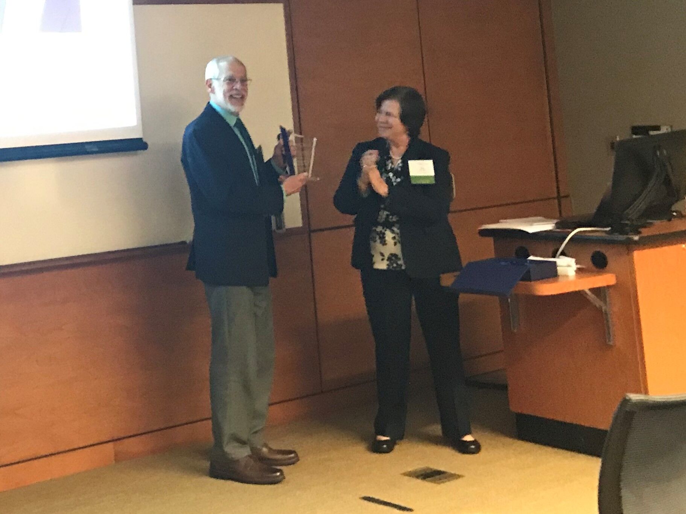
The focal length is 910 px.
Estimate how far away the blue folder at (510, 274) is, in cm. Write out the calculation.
Edges: (455, 276), (556, 276)
Actual span ≈ 36.7 cm
Span in the image = 556 - 455 = 101 px
Depth = focal length · actual span / span in the image = 910 · 36.7 / 101 = 330.7 cm
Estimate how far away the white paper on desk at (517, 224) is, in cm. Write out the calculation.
Edges: (479, 229), (556, 222)
Actual span ≈ 32.0 cm
Span in the image = √((556 - 479)² + (229 - 222)²) = 77 px
Depth = focal length · actual span / span in the image = 910 · 32.0 / 77 = 378.2 cm
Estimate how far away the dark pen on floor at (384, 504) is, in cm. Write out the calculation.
Edges: (361, 496), (413, 511)
Actual span ≈ 19.0 cm
Span in the image = √((413 - 361)² + (511 - 496)²) = 54 px
Depth = focal length · actual span / span in the image = 910 · 19.0 / 54 = 320.2 cm
